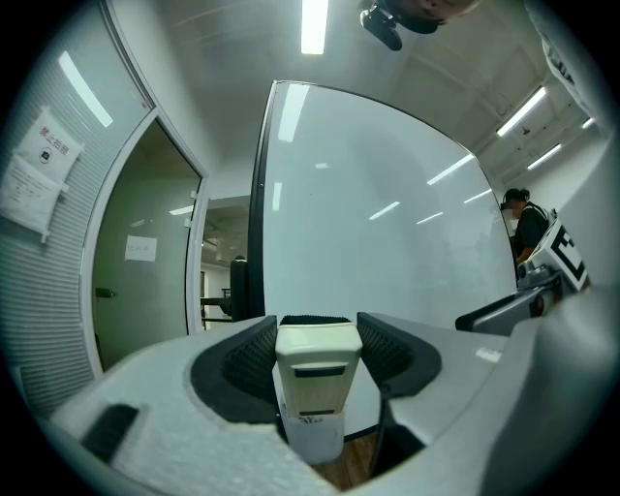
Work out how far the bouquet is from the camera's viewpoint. There isn't a bouquet in this view.
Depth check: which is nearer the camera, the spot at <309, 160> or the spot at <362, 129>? Going with the spot at <309, 160>.
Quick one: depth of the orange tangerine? I can't tell, because I don't see any orange tangerine.
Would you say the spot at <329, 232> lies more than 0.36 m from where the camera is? No
